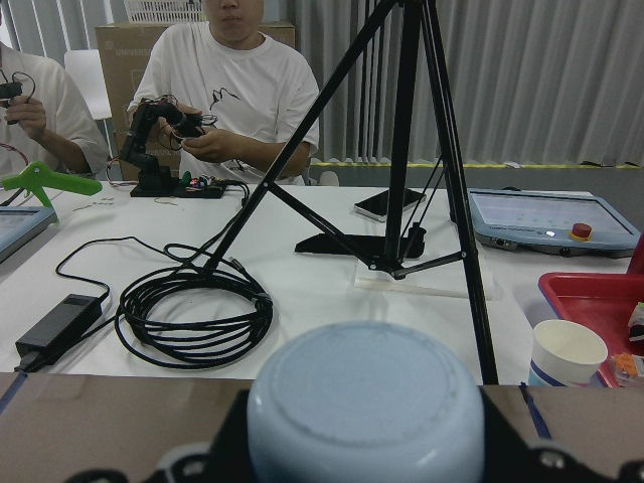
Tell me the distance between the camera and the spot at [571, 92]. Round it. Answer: 315 cm
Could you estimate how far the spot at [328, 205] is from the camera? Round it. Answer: 99 cm
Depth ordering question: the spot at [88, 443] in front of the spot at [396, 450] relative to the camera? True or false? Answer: False
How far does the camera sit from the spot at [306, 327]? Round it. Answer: 64 cm
